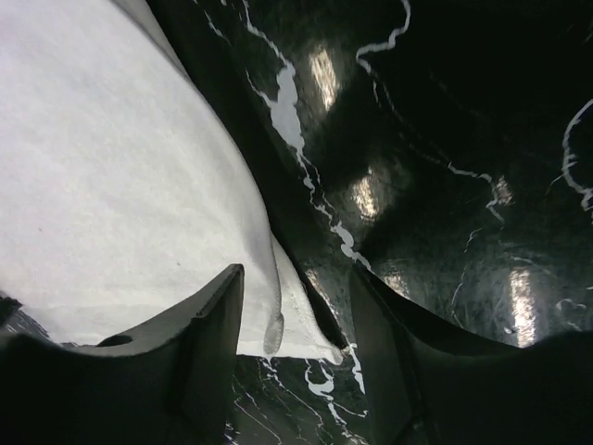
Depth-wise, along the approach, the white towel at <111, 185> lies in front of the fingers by 5.0 cm.
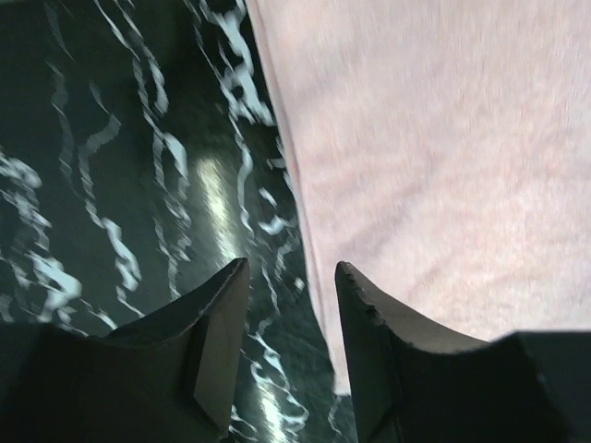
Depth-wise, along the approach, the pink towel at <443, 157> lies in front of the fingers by 9.8 cm.
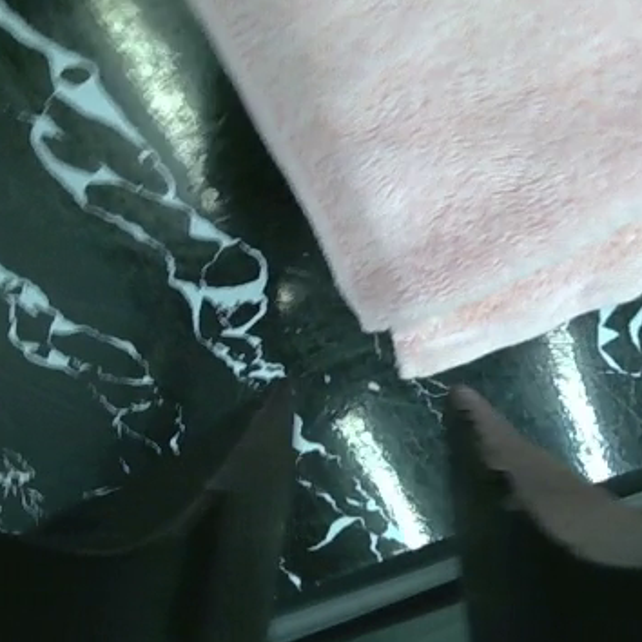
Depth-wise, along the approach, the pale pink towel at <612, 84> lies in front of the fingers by 6.2 cm.
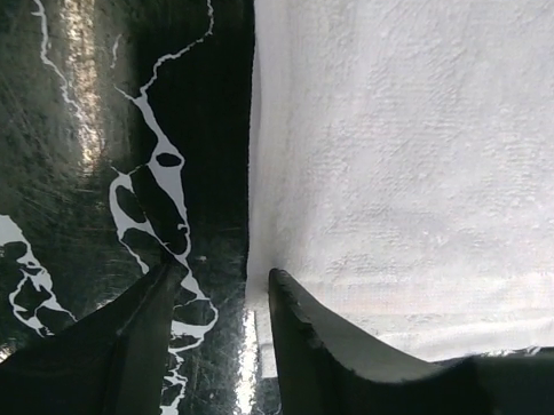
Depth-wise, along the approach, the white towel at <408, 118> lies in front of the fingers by 2.7 cm.
